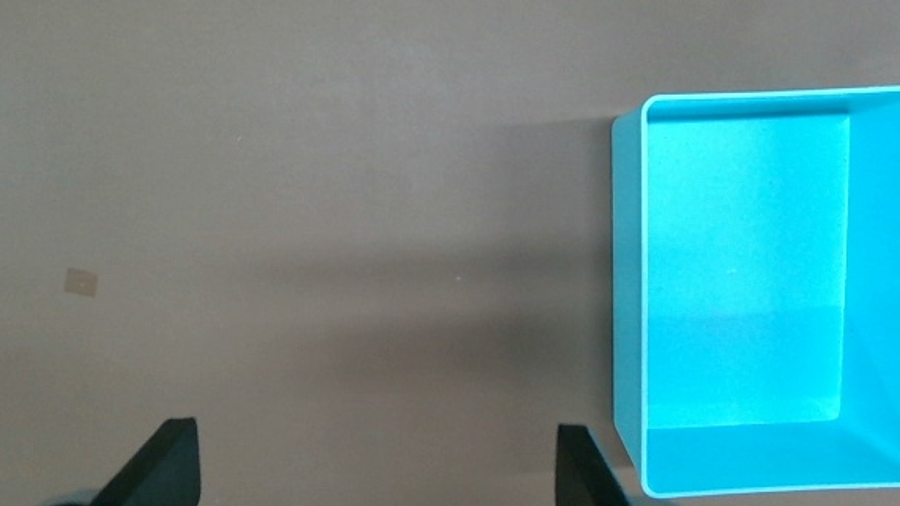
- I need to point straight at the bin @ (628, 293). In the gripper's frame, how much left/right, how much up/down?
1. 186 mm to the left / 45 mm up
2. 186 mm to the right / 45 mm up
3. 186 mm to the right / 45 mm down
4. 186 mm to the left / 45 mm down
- 3. 186 mm to the right / 45 mm down
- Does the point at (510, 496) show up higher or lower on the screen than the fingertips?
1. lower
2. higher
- 1. lower
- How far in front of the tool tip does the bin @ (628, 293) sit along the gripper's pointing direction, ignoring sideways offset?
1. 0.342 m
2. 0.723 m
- 1. 0.342 m
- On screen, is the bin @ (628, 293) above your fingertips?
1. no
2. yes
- 2. yes
